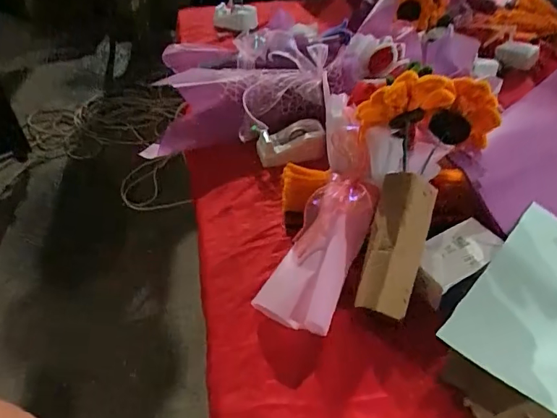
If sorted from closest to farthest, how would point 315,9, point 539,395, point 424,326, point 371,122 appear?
point 539,395 → point 424,326 → point 371,122 → point 315,9

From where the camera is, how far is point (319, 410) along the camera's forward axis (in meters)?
0.431

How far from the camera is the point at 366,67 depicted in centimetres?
69.9

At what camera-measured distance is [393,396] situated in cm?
43.6

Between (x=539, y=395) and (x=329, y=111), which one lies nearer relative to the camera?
(x=539, y=395)

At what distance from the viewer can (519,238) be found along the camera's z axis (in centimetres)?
51.8

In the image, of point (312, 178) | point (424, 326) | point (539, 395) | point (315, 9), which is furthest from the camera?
point (315, 9)

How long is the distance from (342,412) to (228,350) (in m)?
0.133

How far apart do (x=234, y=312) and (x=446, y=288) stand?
23.0 centimetres

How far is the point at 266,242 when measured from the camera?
586 millimetres

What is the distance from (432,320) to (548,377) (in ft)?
0.354

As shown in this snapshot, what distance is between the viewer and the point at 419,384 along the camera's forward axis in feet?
1.440

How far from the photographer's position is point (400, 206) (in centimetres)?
47.5

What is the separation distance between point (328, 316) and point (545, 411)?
20.6 centimetres

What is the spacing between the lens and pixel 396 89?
480 millimetres

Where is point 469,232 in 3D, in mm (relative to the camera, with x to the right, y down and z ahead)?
(221, 27, 530)

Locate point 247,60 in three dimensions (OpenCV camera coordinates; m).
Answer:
(-0.052, -0.253, 0.782)

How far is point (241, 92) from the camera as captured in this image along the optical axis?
0.696m

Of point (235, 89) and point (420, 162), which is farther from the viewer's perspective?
point (235, 89)

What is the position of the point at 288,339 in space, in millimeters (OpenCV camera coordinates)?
(11, 137, 483)

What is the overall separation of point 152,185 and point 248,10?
19.81 inches

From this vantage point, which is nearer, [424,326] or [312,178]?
[424,326]

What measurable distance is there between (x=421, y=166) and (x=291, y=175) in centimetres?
15.5
